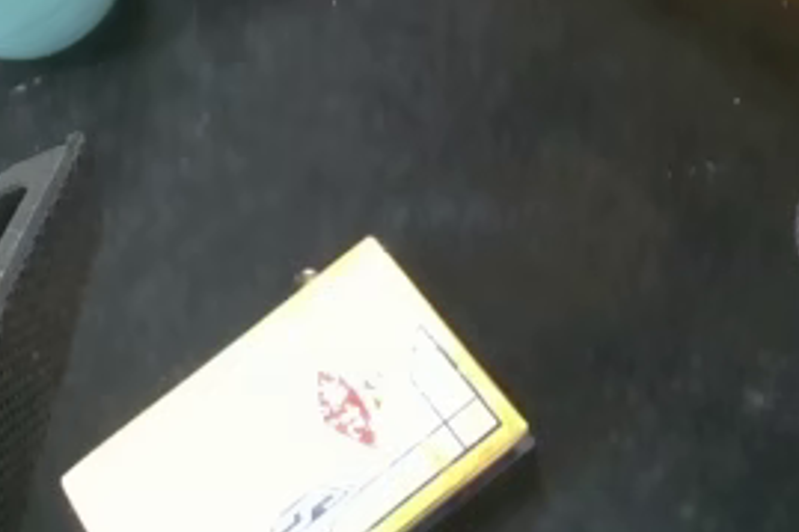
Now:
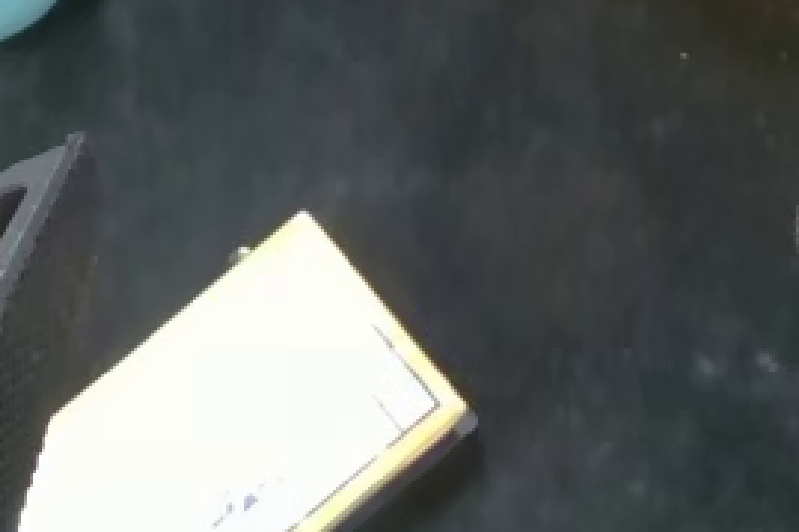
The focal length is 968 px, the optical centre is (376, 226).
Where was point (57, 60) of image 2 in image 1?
[130, 86]
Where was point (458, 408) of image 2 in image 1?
[519, 428]
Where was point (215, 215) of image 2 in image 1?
[283, 238]
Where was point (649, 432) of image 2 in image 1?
[701, 457]
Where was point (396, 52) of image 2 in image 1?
[459, 87]
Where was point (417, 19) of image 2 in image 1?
[479, 56]
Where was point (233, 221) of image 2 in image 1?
[300, 244]
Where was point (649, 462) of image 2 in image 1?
[701, 486]
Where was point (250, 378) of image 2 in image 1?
[319, 395]
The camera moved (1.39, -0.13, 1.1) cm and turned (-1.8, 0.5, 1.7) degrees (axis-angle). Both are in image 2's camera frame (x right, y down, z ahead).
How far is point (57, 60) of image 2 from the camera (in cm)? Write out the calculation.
In image 1: (130, 86)
Lens distortion: small
Without the rotation = (130, 86) rotated by (1.8, -0.5, -1.7) degrees = (115, 62)
Shift in x = 115 − 57 = 58 px
Pixels from centre = 115 − 376 = -261 px
Depth = (focal length × move right − pixels from centre × move ahead) / shift = (968 × 1.39 − (-261) × 1.1) / 58 = (1345.52 − (-287.1)) / 58 = 1632.62 / 58 = 28.1 cm
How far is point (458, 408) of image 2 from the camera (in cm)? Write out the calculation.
In image 1: (519, 428)
Lens distortion: small
Without the rotation = (519, 428) rotated by (1.8, -0.5, -1.7) degrees = (515, 392)
Shift in x = 515 − 458 = 57 px
Pixels from centre = 515 − 376 = 139 px
Depth = (focal length × move right − pixels from centre × move ahead) / shift = (968 × 1.39 − 139 × 1.1) / 57 = (1345.52 − 152.9) / 57 = 1192.62 / 57 = 20.9 cm
